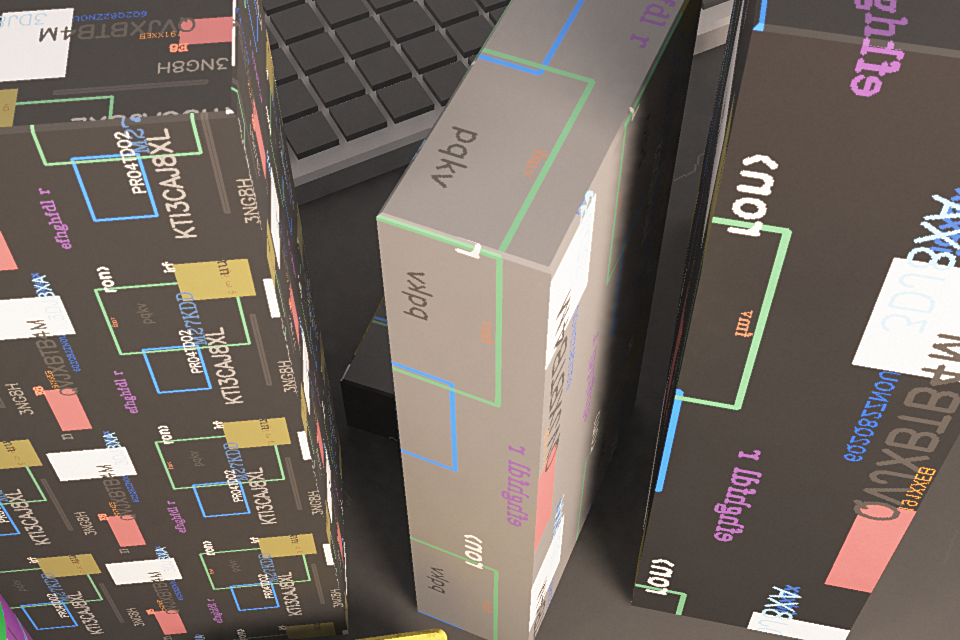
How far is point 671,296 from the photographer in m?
0.448

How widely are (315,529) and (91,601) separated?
0.068 m

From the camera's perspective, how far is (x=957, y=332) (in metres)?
0.253

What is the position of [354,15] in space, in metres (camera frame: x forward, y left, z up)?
(0.508, 0.049, 0.118)

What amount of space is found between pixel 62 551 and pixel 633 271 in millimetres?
155

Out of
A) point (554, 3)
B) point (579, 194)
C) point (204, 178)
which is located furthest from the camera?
point (554, 3)

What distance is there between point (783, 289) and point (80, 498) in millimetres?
164

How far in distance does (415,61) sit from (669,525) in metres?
0.227

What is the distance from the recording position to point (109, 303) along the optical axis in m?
0.244

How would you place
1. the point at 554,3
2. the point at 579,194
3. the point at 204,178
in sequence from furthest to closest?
the point at 554,3 → the point at 579,194 → the point at 204,178

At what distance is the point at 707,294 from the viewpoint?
260 mm

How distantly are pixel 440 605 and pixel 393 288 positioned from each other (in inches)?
5.65

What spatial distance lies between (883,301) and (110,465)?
0.167 m

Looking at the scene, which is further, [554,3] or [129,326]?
[554,3]

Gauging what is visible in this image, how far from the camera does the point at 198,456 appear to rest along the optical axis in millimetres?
290

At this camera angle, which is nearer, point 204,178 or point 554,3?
point 204,178

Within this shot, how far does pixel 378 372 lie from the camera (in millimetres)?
398

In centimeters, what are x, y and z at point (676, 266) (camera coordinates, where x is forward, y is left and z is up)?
(45.5, -6.8, 1.9)

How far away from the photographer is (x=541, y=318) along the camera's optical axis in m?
0.242

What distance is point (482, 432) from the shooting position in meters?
0.284

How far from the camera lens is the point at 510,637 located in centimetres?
36.6

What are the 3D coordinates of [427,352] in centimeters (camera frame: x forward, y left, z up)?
(26.8, 1.1, -0.7)

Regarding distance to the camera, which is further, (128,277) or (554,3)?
(554,3)
